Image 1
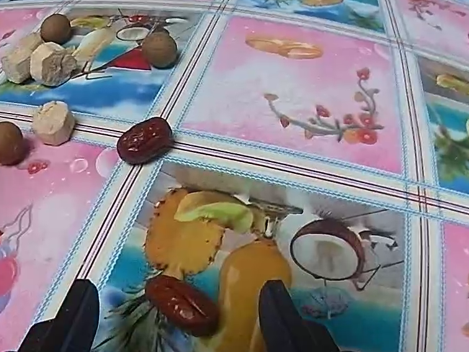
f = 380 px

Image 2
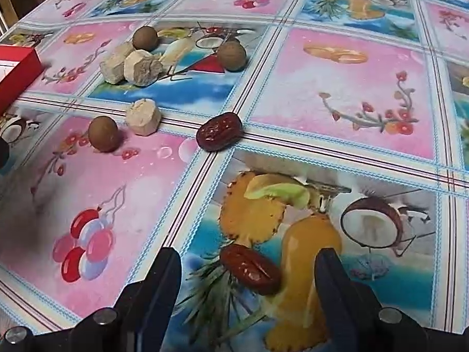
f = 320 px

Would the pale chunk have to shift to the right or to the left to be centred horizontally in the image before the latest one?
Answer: right
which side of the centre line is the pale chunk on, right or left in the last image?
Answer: left
